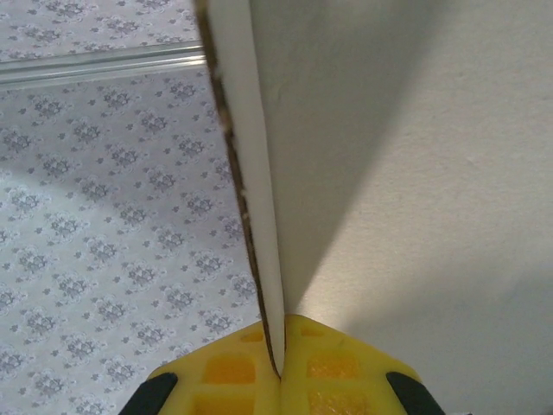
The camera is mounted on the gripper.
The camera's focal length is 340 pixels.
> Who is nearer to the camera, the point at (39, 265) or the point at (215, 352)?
The point at (215, 352).
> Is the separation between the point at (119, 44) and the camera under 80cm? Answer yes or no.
Yes
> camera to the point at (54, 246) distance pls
Close to 63.5cm.
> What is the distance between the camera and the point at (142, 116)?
It's 66.4cm away.
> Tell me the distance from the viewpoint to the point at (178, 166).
It's roughly 66.5cm from the lens.
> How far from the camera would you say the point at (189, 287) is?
About 65.3cm.
